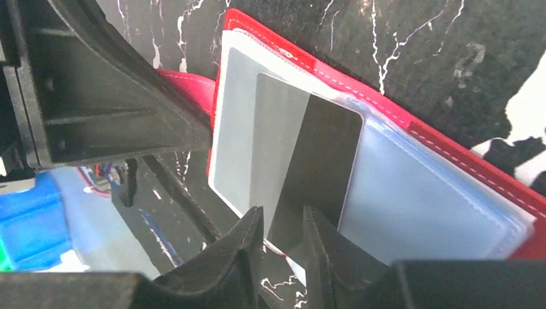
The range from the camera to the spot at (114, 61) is 6.2 inches.
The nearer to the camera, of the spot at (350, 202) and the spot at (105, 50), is the spot at (350, 202).
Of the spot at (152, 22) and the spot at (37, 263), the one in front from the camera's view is the spot at (152, 22).
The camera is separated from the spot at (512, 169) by 3.9 inches.
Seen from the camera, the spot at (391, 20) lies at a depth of 4.4 inches.
